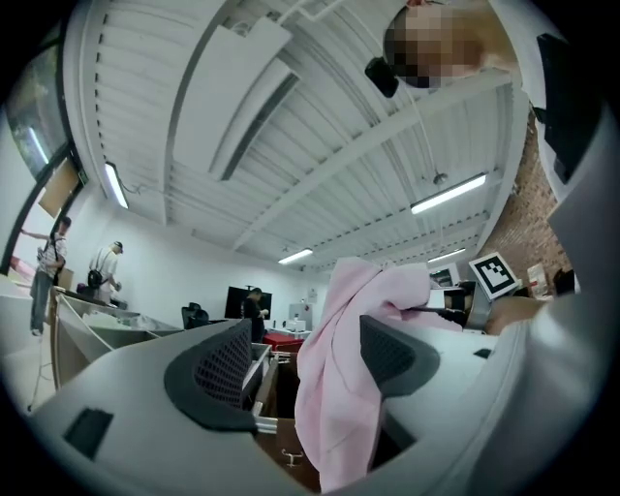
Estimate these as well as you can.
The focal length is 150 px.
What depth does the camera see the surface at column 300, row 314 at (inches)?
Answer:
About 163.7 in from the camera.
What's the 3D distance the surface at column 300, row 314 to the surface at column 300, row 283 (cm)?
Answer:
Around 120.6 cm.
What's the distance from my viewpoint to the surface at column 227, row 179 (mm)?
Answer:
Its depth is about 1593 mm.
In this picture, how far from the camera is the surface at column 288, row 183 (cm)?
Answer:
Estimated at 206.5 cm.
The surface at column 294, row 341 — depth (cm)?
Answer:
That's 238.3 cm.
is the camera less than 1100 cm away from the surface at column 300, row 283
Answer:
yes
